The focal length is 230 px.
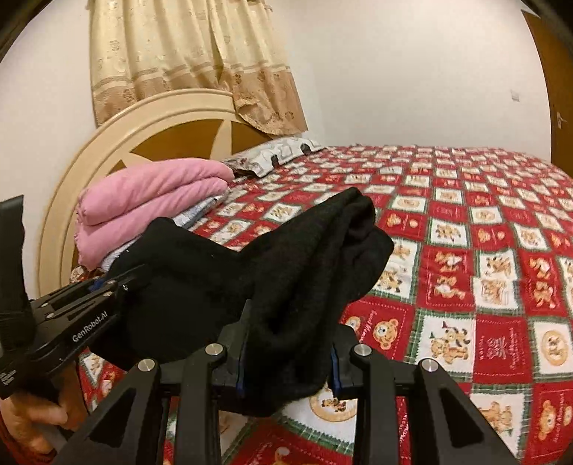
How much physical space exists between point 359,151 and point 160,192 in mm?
978

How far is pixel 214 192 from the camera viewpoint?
0.736 metres

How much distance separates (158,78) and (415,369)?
4.410 ft

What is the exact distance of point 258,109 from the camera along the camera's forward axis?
1.334 meters

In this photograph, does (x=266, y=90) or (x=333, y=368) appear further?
(x=266, y=90)

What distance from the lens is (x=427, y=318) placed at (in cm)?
22.1

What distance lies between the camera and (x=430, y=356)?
0.179 meters

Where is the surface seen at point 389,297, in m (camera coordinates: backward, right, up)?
(-0.266, 0.134, -0.082)

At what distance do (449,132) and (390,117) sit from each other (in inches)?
22.59

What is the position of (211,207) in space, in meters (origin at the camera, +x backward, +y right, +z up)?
(-0.732, -0.249, 0.085)

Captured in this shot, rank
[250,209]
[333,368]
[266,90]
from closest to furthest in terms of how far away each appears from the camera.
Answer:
[333,368], [250,209], [266,90]

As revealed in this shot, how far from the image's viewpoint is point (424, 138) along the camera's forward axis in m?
1.659

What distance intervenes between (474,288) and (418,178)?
473 mm

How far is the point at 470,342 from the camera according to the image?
0.171 m

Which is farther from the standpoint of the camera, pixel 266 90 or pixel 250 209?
pixel 266 90

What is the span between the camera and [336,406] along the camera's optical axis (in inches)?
6.28

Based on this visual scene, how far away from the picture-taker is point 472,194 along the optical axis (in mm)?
459

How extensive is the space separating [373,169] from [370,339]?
677 millimetres

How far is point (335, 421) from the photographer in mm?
146

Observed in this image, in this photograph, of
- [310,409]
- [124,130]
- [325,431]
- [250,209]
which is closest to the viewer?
[325,431]

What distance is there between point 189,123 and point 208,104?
0.578 feet

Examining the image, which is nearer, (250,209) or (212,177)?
(250,209)

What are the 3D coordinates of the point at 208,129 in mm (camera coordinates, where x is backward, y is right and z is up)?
(-1105, -420, 566)
